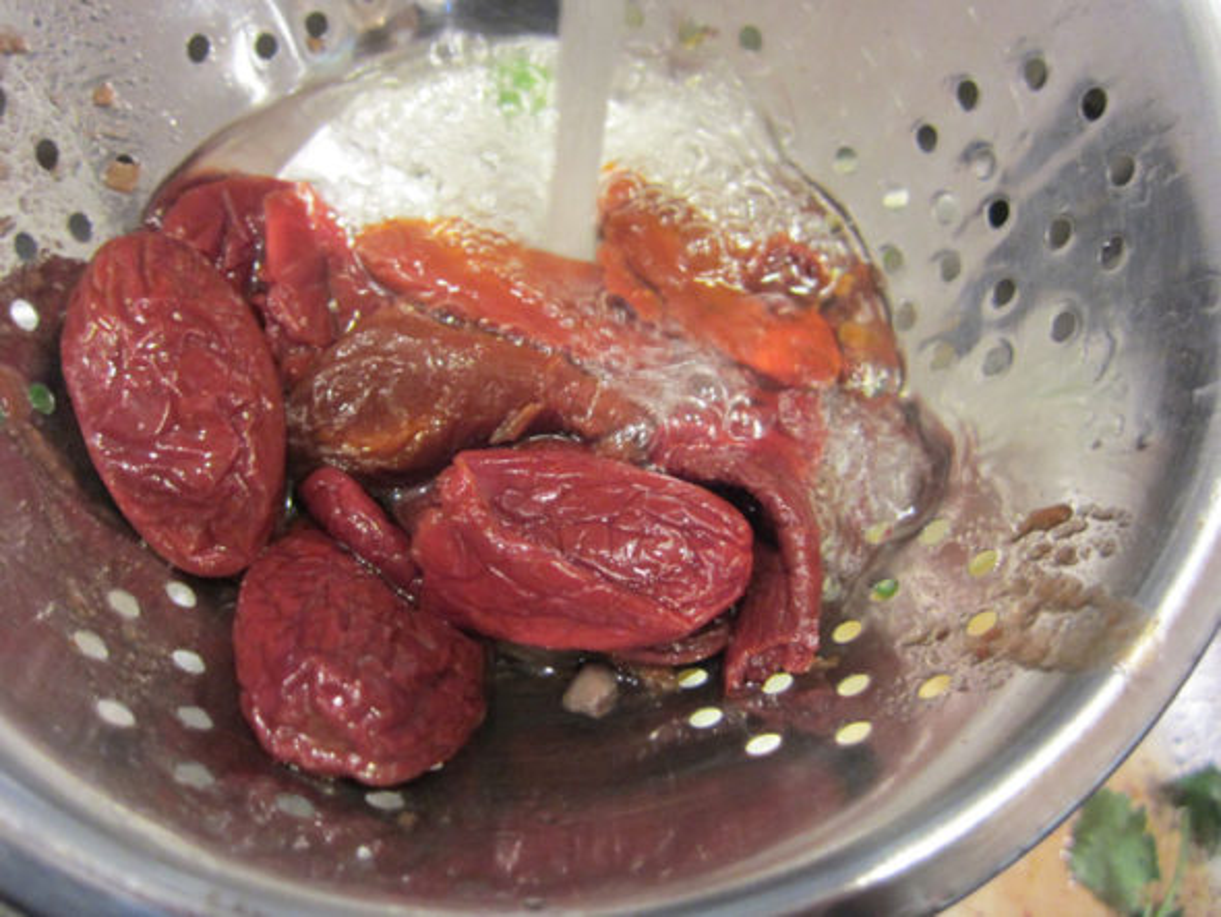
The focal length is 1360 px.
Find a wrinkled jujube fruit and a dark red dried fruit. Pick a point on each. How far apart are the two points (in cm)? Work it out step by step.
Wrinkled jujube fruit: pixel (576, 551), depth ≈ 14.4 cm
Dark red dried fruit: pixel (176, 402), depth ≈ 14.3 cm
Difference in the image plane ≈ 4.5 cm
Depth difference = 14.4 − 14.3 = 0.1 cm
Distance = √(difference in the image plane² + depth difference²) = √(4.5² + 0.1²) = 4.5 cm
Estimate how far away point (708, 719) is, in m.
0.145
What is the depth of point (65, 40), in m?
0.158
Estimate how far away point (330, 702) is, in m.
0.134
